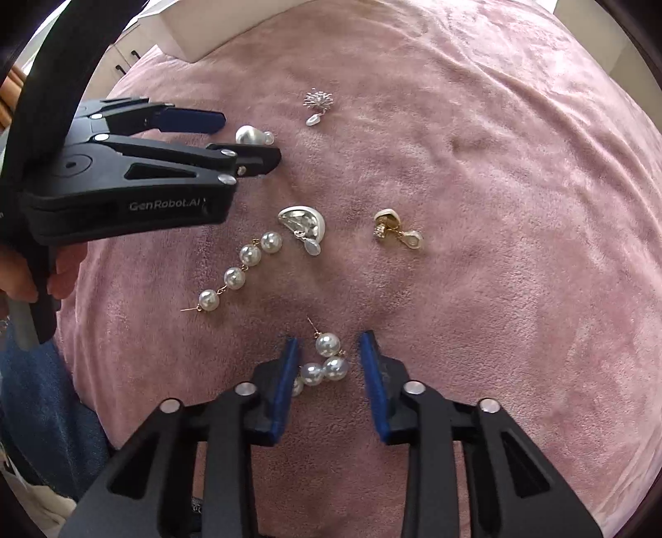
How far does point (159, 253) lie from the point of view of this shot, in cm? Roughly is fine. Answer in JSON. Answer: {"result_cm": 14}
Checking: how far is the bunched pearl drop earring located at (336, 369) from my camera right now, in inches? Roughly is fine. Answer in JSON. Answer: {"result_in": 4}
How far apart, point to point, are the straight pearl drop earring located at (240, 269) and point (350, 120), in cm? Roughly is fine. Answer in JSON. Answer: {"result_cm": 11}
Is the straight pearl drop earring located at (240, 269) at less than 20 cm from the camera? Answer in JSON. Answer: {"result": true}
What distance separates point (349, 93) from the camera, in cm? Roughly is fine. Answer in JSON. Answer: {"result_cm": 14}
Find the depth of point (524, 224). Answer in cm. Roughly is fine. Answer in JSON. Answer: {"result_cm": 11}
